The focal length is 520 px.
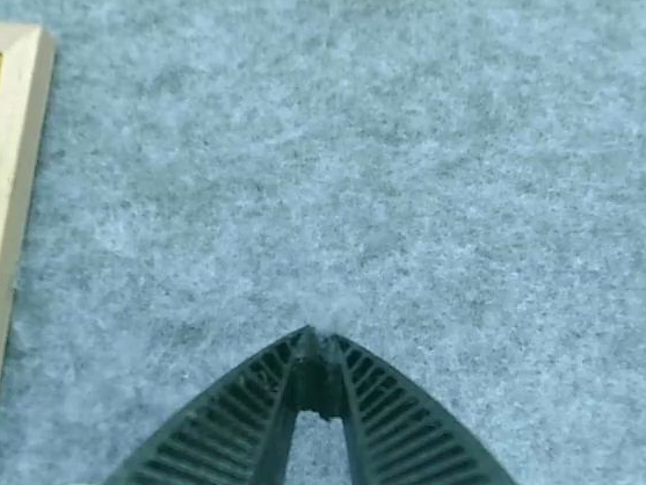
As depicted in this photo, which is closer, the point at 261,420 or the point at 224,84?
the point at 261,420

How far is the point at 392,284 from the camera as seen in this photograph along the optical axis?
5.70 inches

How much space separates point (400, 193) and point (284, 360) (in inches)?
2.41

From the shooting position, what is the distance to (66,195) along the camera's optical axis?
150mm

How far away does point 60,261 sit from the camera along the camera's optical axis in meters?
0.146

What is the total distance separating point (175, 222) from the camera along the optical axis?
0.148 m

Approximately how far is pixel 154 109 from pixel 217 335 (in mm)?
68

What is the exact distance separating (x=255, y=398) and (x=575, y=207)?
0.347 ft

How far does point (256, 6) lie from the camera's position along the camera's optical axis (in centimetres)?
16.3

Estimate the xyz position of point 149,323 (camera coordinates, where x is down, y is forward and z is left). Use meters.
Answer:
(0.021, 0.142, 0.046)

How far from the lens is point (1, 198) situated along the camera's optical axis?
0.141m

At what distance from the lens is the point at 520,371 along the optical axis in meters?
0.139

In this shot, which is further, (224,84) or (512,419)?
(224,84)

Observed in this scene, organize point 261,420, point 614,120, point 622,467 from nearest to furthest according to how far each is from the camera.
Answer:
point 261,420 → point 622,467 → point 614,120

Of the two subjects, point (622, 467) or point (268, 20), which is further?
point (268, 20)

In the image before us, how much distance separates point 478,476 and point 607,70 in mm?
134

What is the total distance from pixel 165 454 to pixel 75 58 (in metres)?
0.124

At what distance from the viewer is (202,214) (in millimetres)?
148

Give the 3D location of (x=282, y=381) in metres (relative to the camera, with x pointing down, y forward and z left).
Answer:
(0.028, 0.105, 0.008)

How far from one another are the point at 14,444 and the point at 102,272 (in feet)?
0.156

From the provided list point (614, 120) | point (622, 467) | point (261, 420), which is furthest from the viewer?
point (614, 120)

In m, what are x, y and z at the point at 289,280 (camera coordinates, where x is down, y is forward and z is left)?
(0.010, 0.145, 0.009)

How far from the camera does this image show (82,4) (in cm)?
16.4
